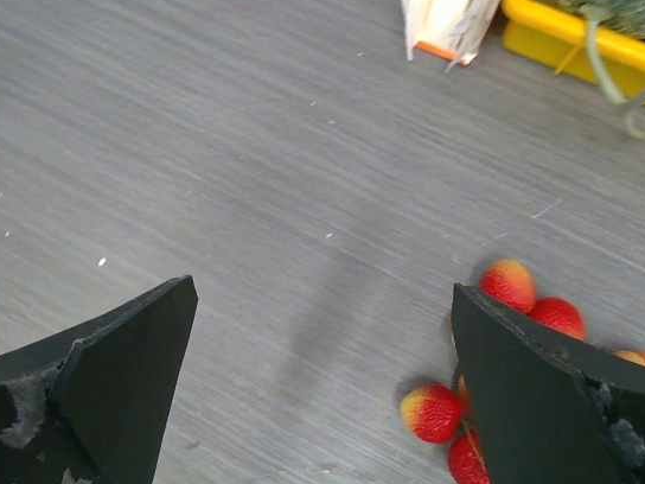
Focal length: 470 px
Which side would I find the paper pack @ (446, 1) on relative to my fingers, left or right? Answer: For alignment with the paper pack @ (446, 1), the direction of travel is right.
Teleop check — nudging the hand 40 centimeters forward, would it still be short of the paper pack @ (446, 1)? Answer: no
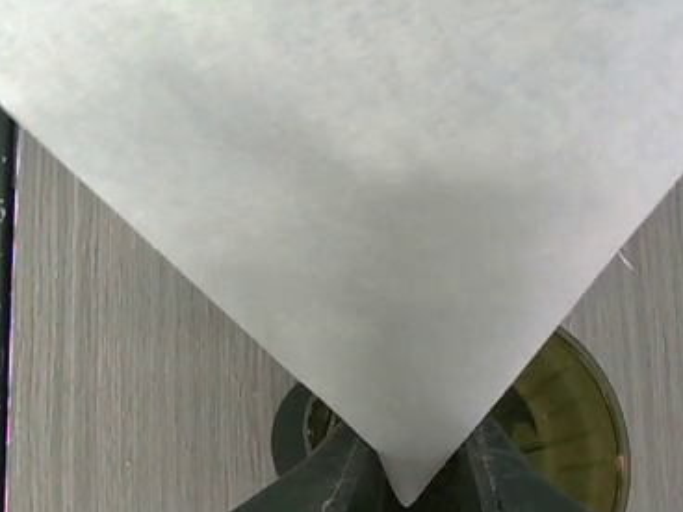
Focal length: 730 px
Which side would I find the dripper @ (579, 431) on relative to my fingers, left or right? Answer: For alignment with the dripper @ (579, 431), the direction of travel is right.
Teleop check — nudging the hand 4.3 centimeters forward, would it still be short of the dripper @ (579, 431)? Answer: yes
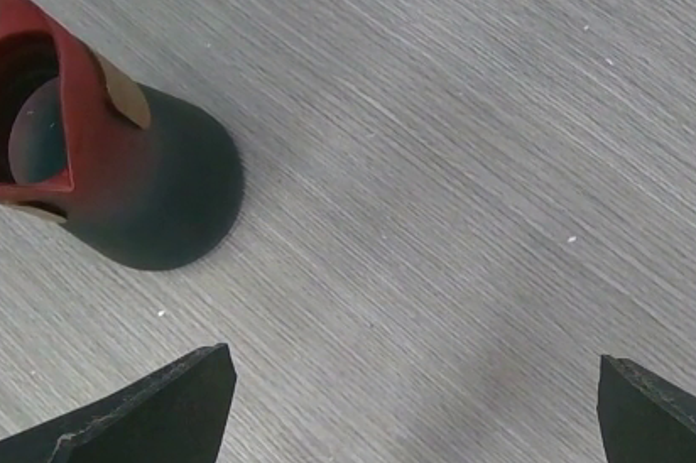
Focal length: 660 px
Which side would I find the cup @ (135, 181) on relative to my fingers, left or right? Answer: For alignment with the cup @ (135, 181), the direction of travel is left.
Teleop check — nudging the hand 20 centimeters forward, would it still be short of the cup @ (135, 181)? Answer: no
